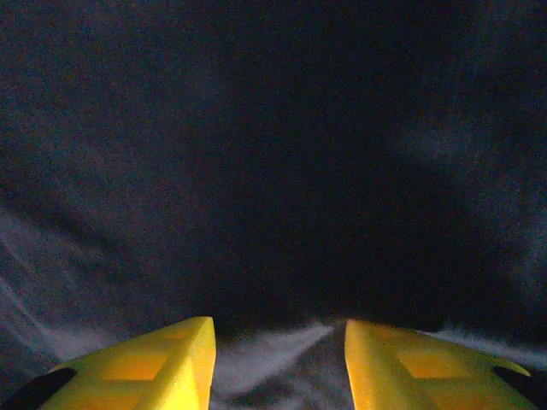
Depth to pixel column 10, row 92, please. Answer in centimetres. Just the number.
10.6
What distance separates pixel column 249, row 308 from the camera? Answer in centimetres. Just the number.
10.2
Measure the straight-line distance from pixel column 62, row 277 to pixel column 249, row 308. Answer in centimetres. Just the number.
8.6
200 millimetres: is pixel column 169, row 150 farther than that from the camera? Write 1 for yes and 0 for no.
0
